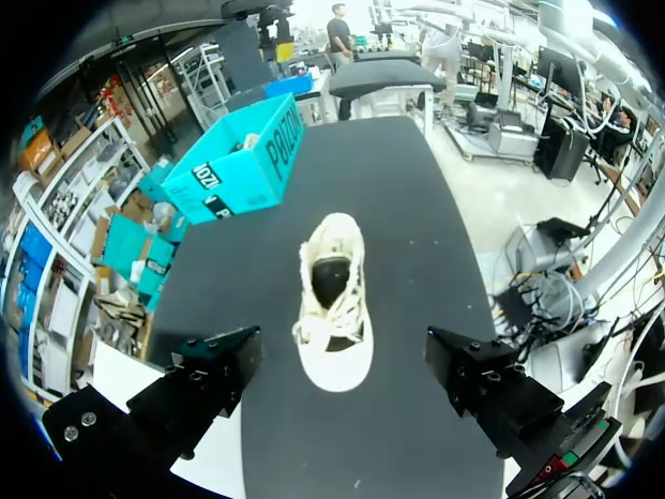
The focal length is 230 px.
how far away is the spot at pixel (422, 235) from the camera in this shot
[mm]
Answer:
Close to 372mm.
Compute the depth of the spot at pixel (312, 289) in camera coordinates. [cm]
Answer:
It's 26.6cm away.
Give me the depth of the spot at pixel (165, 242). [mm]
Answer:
Close to 1116mm.
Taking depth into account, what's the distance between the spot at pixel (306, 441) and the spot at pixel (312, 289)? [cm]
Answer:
It's about 21.7cm.
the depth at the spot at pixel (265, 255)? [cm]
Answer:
It's roughly 42.4cm from the lens.
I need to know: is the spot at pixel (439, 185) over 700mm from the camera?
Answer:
No.
